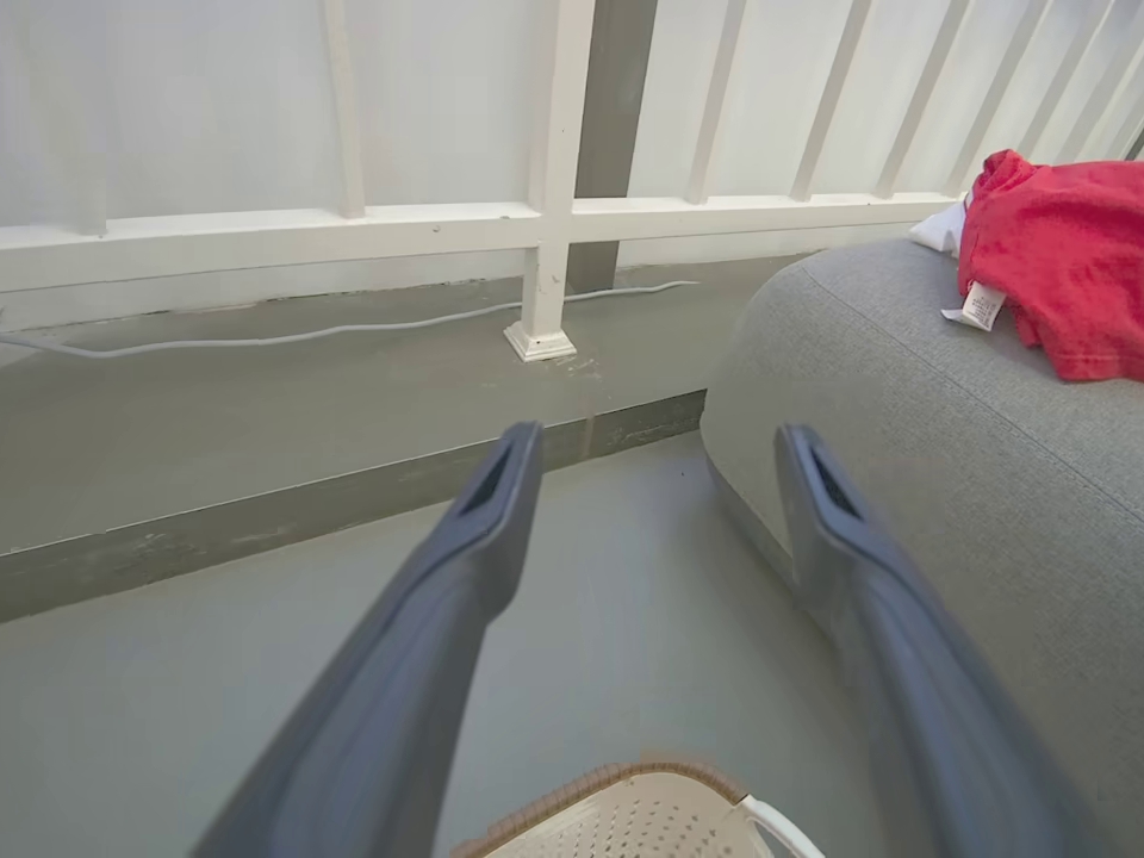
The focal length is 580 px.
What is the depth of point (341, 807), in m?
0.051
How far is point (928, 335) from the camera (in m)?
0.419
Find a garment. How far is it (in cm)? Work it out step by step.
Pixel: (1093, 240)
Edges: (1119, 376), (1135, 162)
Size in the image = sqrt((1135 - 1119)^2 + (376 - 162)^2) = 215 px
True size ≈ 14.3 cm
Distance from the camera = focal length * true size / size in the image = 580 * 14.3 / 215 = 38.6 cm
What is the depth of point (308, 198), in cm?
72.7
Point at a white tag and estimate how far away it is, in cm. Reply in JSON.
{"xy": [987, 299], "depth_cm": 40.6}
